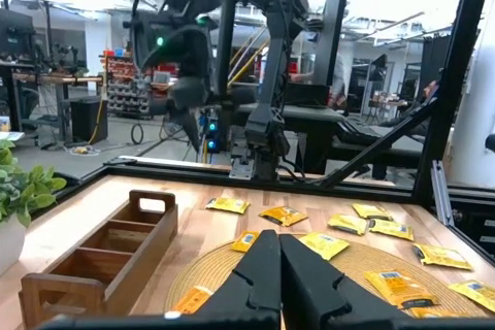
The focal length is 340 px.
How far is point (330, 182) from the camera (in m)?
0.820
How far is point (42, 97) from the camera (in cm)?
381.2
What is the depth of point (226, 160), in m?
0.895
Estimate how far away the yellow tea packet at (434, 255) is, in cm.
53.3
